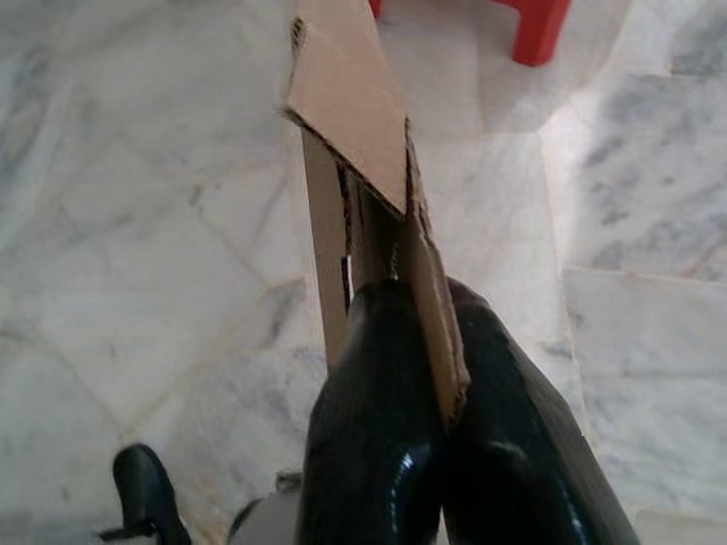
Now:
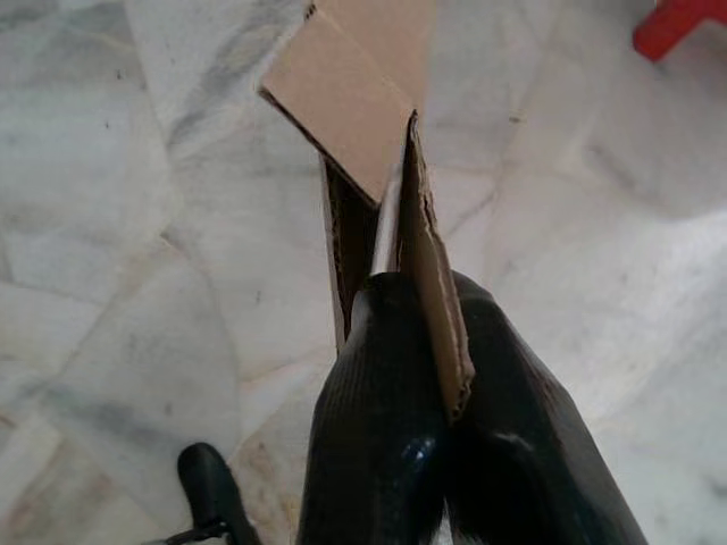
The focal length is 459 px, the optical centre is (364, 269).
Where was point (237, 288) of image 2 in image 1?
[91, 353]
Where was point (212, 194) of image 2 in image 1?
[37, 277]
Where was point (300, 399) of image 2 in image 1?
[182, 427]
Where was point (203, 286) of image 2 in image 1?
[58, 364]
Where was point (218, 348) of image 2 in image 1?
[92, 414]
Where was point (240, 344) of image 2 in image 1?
[111, 402]
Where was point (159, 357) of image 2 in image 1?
[39, 447]
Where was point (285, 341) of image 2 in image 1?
[151, 381]
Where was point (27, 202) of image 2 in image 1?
out of view
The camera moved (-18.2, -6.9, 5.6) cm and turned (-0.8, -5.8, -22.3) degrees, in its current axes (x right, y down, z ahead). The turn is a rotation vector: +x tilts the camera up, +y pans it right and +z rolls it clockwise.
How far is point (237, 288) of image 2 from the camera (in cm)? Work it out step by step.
In image 1: (91, 353)
Lens distortion: small
Corrected for the turn = (91, 353) rotated by (0.8, 5.8, 22.3) degrees = (140, 247)
Shift in x = 140 − 237 = -97 px
Pixels from centre = 140 − 364 = -224 px
Depth = (focal length × move right − pixels from centre × move ahead) ÷ shift = (459 × (-18.2) − (-224) × 5.6) ÷ (-97) = (-8353.8 − (-1254.4)) ÷ (-97) = -7099.4 ÷ (-97) = 73.2 cm
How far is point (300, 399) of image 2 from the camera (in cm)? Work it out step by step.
In image 1: (182, 427)
Lens distortion: small
Corrected for the turn = (182, 427) rotated by (0.8, 5.8, 22.3) degrees = (191, 345)
Shift in x = 191 − 300 = -109 px
Pixels from centre = 191 − 364 = -173 px
Depth = (focal length × move right − pixels from centre × move ahead) ÷ shift = (459 × (-18.2) − (-173) × 5.6) ÷ (-109) = (-8353.8 − (-968.8)) ÷ (-109) = -7385 ÷ (-109) = 67.8 cm
